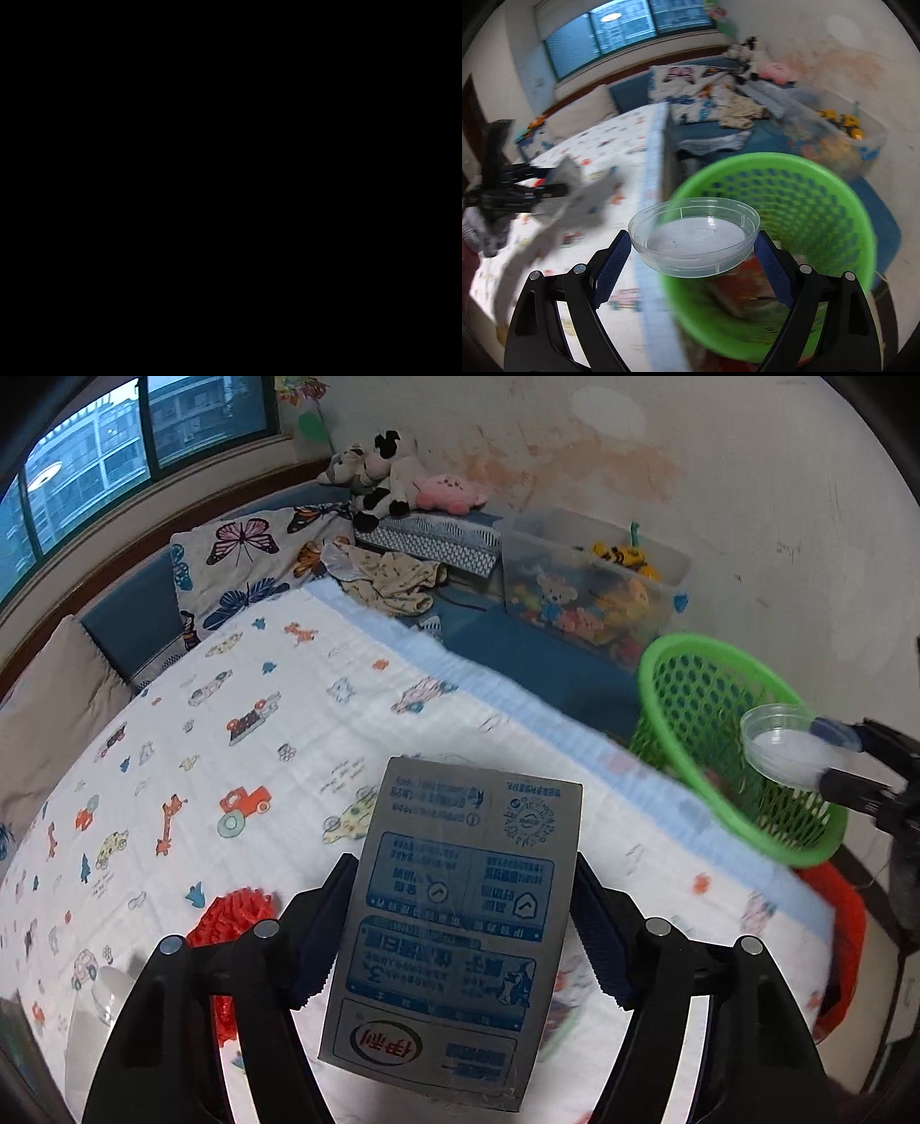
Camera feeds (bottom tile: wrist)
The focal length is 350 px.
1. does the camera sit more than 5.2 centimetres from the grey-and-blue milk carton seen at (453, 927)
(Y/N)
Y
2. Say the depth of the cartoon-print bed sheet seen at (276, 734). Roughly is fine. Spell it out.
twenty-four centimetres
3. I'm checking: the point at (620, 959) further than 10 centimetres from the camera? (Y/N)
N
